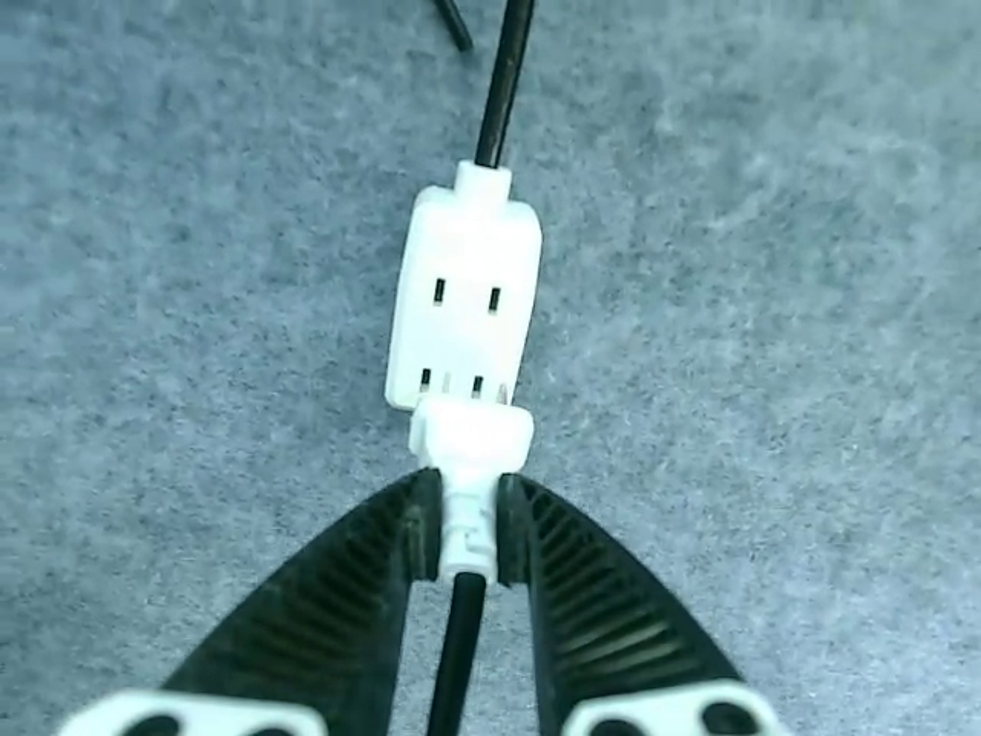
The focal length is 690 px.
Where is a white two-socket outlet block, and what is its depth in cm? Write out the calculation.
Location: (468, 279)
Endpoints: (399, 279), (532, 302)
Apparent size = sqrt((532 - 399)**2 + (302 - 279)**2) = 135 px
Actual size ~ 2.9 cm
Distance from the camera = focal length * actual size / apparent size = 690 * 2.9 / 135 = 14.8 cm
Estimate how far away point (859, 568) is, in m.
0.204
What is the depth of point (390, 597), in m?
0.098
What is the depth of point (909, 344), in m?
0.174
